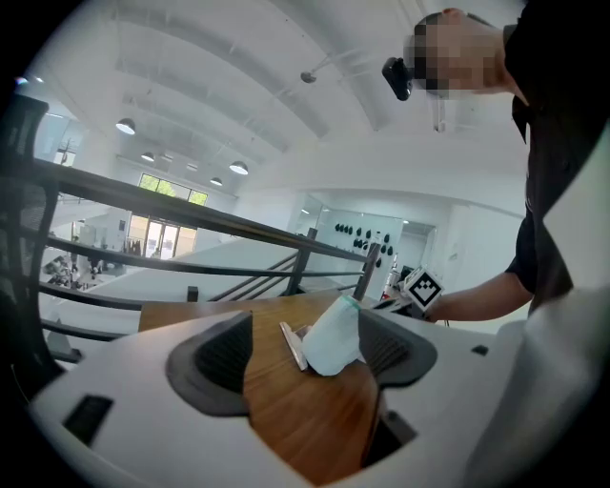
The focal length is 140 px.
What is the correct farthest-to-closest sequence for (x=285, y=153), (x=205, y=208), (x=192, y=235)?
(x=192, y=235) → (x=285, y=153) → (x=205, y=208)

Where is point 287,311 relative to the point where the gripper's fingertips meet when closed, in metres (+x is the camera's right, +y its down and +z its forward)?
(-0.079, 0.216, 0.405)

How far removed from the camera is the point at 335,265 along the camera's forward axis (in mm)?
4676

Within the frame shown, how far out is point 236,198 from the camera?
6376 millimetres

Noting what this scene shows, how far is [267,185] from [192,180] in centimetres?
352.9

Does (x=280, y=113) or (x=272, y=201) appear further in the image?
(x=272, y=201)

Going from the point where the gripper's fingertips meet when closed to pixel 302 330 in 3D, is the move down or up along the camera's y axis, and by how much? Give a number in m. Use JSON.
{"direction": "down", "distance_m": 0.201}

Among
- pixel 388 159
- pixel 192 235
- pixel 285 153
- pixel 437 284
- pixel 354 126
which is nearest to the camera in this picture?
pixel 437 284

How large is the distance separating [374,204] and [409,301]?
166.46 inches

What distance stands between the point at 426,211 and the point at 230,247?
4342 millimetres

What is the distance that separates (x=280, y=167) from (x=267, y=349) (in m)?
4.88

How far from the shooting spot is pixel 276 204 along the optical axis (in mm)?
4267

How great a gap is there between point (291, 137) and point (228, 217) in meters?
4.33

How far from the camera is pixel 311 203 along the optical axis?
4934 mm

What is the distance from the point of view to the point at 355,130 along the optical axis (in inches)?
105.84

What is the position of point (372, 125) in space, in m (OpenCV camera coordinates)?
(1.289, -2.262, 2.196)

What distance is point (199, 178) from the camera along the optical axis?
500.0 centimetres

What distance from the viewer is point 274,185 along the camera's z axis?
435.1 centimetres

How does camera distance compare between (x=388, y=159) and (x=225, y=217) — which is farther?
(x=388, y=159)

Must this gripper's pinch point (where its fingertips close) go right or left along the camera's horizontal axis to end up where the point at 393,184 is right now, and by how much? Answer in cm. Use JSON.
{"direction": "right", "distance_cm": 140.9}

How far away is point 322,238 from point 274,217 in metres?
1.90

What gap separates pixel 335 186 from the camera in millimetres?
2785

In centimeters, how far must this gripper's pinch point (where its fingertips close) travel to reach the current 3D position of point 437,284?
28.0

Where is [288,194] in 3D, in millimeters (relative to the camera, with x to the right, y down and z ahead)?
(-507, -1327, 3980)

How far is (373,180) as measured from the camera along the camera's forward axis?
227.8 centimetres

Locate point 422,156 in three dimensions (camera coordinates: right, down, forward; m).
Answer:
(1.893, -1.372, 1.742)
